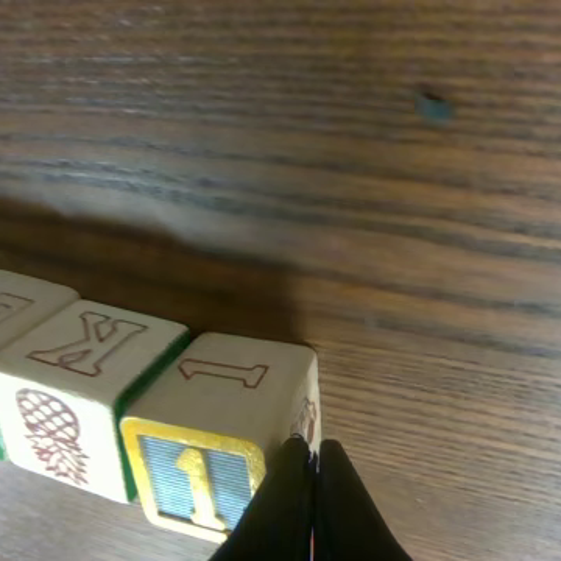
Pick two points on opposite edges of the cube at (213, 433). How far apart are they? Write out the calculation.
Actual span ≈ 4.5 cm
Edges: (142, 505), (303, 346)
Span in the image = √((303 − 142)² + (505 − 346)²) = 226 px
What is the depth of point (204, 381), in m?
0.100
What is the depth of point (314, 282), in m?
0.104
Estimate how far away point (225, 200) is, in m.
0.102
